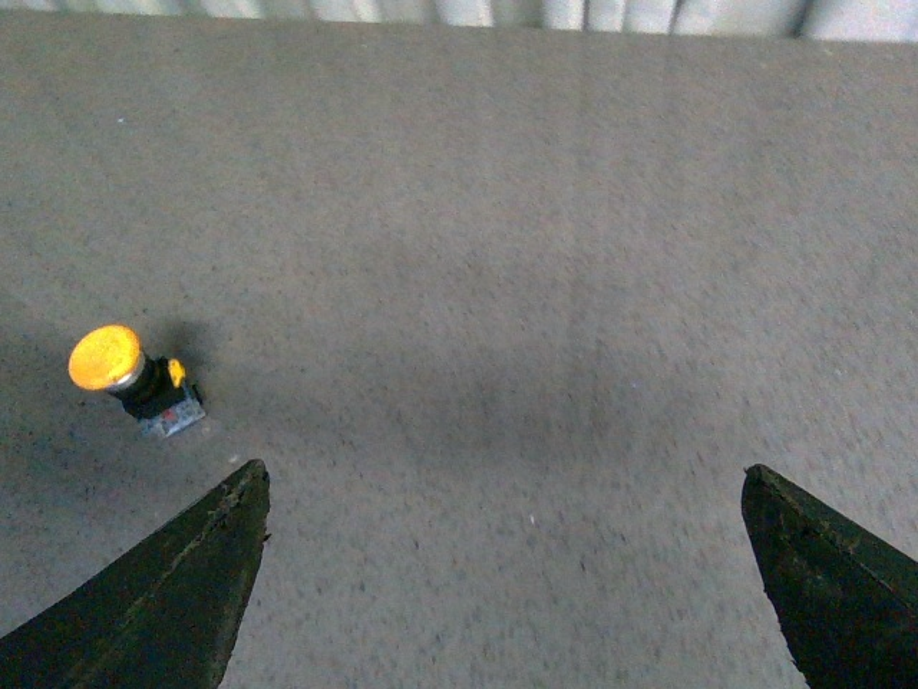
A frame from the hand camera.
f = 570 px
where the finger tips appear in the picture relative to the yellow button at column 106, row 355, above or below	Below
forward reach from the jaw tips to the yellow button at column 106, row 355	7.2 inches
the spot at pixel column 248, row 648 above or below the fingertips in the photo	Below
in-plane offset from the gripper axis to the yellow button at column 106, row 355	Left by 7.7 inches / down by 3.2 inches
